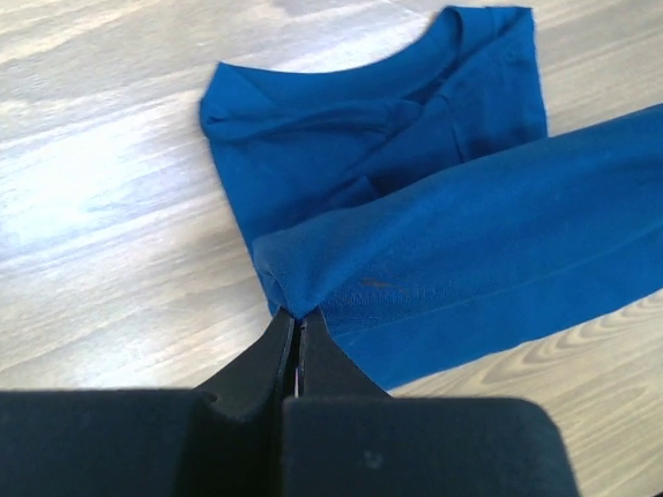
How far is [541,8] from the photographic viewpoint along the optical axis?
0.289 m

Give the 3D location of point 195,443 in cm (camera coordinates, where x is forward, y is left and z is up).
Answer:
(3.8, 1.2, -1.7)

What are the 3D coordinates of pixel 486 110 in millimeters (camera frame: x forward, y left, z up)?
(288, -98, 87)

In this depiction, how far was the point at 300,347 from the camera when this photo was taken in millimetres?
102

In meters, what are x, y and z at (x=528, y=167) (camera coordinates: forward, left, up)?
(0.180, -0.078, 0.032)

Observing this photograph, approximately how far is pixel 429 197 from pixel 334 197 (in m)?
0.107

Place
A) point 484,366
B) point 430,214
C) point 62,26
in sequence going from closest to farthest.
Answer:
point 430,214
point 62,26
point 484,366

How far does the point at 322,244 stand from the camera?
0.517 ft

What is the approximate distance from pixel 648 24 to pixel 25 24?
0.381m

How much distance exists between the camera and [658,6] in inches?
12.23

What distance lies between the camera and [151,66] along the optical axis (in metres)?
0.239

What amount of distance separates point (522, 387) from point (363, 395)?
314 millimetres

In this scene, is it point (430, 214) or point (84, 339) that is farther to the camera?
point (84, 339)

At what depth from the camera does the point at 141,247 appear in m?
0.255

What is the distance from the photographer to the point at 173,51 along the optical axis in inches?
9.45

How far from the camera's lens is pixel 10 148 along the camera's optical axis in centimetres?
22.9

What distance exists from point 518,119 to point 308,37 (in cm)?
14.3

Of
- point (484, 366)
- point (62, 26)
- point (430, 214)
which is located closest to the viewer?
point (430, 214)

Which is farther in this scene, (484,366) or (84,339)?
(484,366)

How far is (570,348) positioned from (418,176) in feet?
0.623

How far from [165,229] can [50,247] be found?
0.204 ft

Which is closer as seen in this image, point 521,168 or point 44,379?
point 521,168

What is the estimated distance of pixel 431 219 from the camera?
0.561 feet
